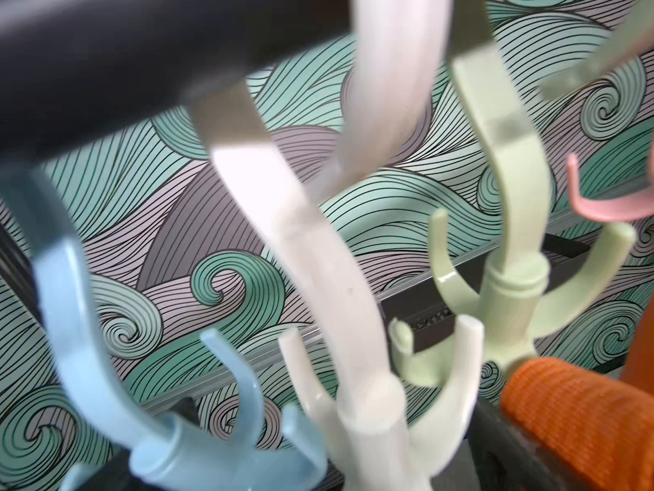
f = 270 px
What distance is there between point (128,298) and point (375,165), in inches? About 24.6 in apart.
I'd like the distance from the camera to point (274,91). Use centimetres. About 47.8 cm from the camera.
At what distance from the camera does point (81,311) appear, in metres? About 0.065 m from the camera.
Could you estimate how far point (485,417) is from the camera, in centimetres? Roughly 8.2 cm from the viewpoint.
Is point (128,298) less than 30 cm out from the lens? No
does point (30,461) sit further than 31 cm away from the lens Yes
